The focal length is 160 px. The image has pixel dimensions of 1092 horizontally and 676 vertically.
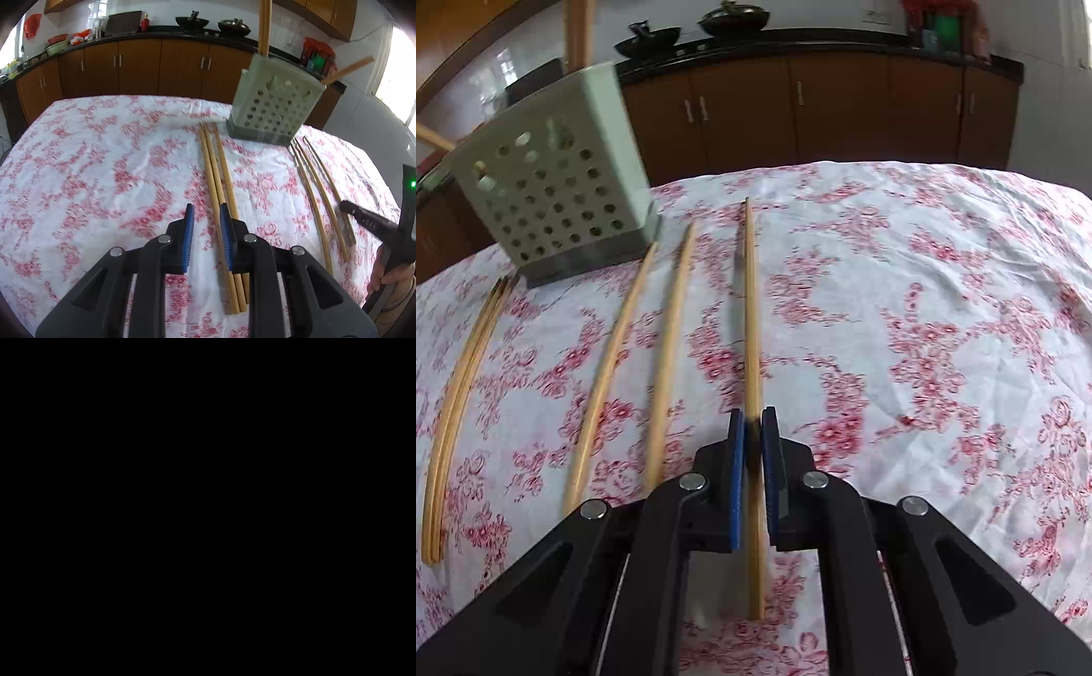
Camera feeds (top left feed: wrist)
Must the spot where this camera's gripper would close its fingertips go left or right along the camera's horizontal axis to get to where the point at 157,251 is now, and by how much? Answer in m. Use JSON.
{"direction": "left", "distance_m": 0.024}

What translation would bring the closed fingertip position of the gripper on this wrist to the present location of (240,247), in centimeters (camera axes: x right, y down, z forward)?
(1.8, 0.6, -5.5)

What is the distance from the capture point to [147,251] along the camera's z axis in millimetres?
67

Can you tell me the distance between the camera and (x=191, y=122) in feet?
0.865

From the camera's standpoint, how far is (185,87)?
1.220 metres

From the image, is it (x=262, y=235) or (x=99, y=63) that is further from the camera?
(x=99, y=63)

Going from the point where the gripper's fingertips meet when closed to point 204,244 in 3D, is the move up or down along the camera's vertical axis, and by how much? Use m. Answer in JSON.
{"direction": "down", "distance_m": 0.034}

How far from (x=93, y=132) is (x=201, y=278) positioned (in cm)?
24.9

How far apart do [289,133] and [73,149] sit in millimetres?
354

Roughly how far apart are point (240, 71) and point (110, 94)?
117.4 cm

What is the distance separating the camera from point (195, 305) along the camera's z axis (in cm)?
9.6

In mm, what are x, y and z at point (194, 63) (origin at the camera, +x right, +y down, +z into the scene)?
(-103, -833, 1062)

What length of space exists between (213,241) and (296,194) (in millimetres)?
138

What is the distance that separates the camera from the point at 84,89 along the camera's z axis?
1.045 metres

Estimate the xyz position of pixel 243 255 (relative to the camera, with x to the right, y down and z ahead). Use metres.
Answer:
(0.018, 0.044, 0.071)

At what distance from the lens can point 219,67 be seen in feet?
3.568

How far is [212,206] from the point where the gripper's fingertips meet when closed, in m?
0.034

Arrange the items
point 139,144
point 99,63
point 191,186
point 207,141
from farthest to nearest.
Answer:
1. point 99,63
2. point 207,141
3. point 139,144
4. point 191,186

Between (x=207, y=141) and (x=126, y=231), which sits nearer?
(x=126, y=231)

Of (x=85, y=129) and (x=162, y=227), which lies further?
(x=85, y=129)

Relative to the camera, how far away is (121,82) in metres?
1.093

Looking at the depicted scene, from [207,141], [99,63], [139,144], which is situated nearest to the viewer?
[139,144]

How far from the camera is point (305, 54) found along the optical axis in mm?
1240

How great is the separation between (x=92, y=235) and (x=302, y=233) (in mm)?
229

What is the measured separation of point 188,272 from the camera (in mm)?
116

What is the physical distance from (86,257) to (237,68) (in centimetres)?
140.1

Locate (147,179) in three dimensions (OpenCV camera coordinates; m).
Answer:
(-0.066, 0.011, 0.171)
